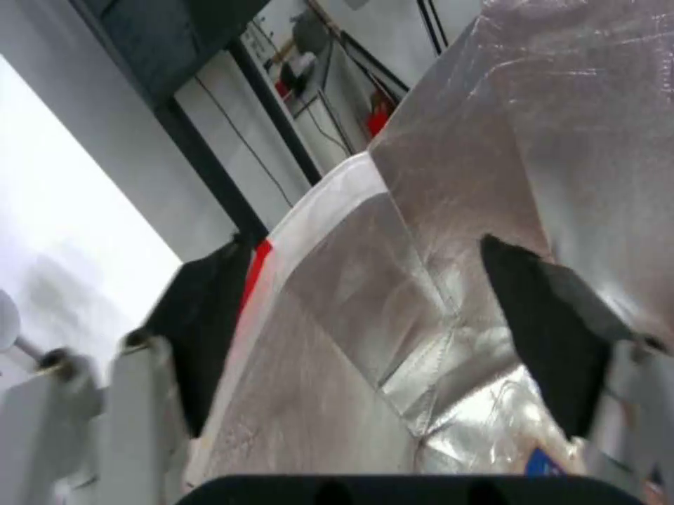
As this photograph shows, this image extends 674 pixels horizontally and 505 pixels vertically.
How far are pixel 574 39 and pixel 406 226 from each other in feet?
0.476

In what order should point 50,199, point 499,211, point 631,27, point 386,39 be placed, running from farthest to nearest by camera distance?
point 386,39, point 50,199, point 499,211, point 631,27

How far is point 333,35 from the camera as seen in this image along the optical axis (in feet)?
8.316

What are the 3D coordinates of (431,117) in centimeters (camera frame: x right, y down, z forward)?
(6.7, -7.1, 24.8)

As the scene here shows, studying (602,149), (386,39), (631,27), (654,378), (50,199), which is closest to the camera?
(654,378)

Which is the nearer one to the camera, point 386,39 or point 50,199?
point 50,199

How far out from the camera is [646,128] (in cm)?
20.3

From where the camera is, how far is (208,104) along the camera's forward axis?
1.071 meters

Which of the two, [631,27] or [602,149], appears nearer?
[631,27]

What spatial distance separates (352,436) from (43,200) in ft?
2.726

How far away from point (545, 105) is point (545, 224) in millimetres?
95

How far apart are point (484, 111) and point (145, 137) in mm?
835

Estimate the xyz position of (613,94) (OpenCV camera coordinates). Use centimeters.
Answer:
(16.6, -6.9, 20.6)

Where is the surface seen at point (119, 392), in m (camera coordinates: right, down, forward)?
(-0.045, 0.022, 0.069)

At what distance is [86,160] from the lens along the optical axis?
711mm

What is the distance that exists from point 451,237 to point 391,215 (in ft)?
0.218

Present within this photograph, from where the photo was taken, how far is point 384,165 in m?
0.258

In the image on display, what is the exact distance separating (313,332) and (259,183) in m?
0.935

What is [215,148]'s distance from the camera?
40.61 inches

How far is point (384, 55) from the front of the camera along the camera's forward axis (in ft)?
8.908

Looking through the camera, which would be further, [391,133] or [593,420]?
[391,133]

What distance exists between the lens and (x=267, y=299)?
25.5 centimetres

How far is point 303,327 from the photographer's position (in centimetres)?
28.1
